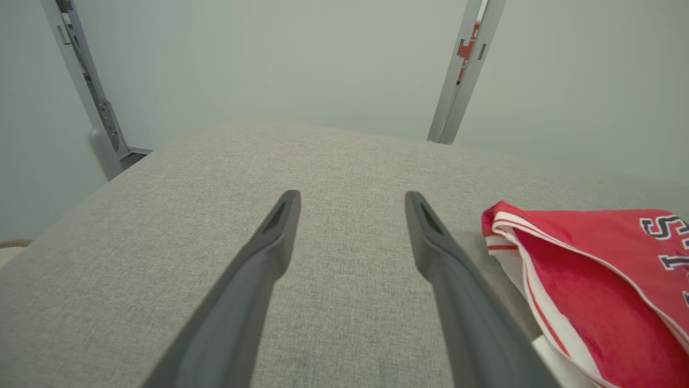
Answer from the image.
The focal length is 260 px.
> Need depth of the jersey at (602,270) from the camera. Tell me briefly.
The jersey at (602,270) appears at a camera distance of 17.9 cm.
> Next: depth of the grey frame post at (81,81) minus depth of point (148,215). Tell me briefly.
The difference in camera distance, the grey frame post at (81,81) minus point (148,215), is 31.0 cm.
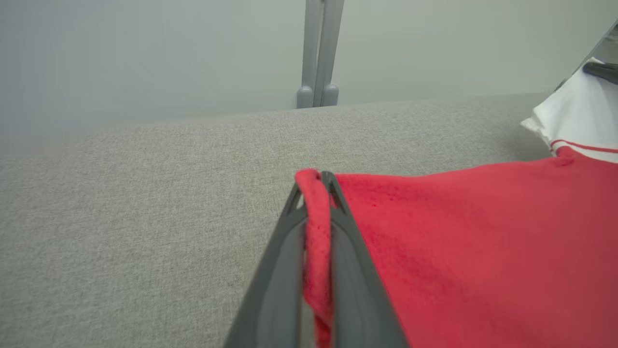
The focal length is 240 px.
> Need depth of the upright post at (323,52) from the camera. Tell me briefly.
The upright post at (323,52) appears at a camera distance of 53.5 cm.
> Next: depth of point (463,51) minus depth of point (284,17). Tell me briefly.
The difference in camera distance, point (463,51) minus point (284,17), is 16.2 cm.
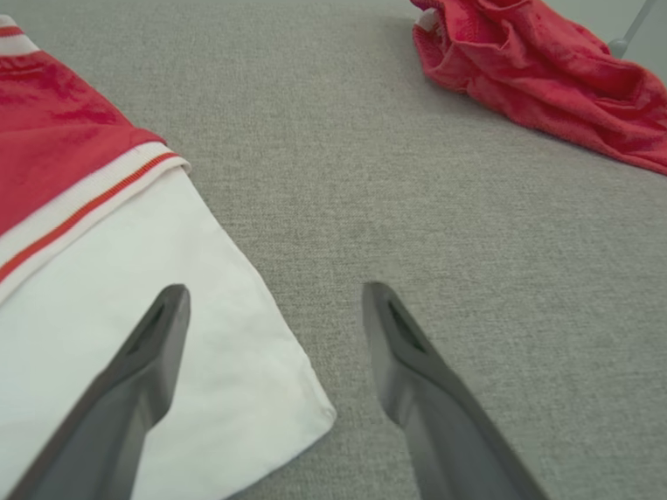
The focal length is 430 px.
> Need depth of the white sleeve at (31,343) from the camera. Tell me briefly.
The white sleeve at (31,343) appears at a camera distance of 11.3 cm.
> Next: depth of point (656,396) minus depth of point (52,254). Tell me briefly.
The difference in camera distance, point (656,396) minus point (52,254), is 3.4 cm.
